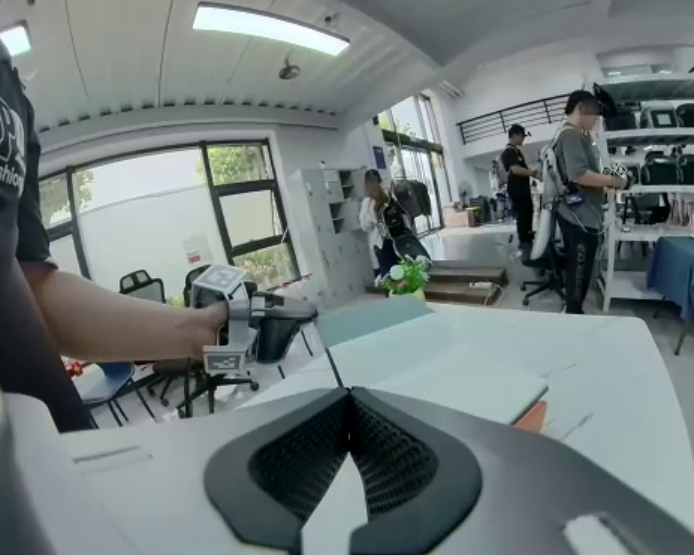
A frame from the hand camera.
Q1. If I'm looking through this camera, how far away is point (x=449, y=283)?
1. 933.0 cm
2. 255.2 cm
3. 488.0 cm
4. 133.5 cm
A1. 2.

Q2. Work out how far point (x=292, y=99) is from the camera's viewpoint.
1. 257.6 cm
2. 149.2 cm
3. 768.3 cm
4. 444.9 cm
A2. 1.

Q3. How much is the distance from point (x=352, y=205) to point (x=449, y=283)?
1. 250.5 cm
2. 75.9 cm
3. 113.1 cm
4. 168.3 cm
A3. 4.

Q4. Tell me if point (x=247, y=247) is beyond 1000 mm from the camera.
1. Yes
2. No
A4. 1.

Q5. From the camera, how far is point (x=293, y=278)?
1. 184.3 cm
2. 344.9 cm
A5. 2.

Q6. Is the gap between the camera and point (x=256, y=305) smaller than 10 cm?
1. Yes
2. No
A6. 2.

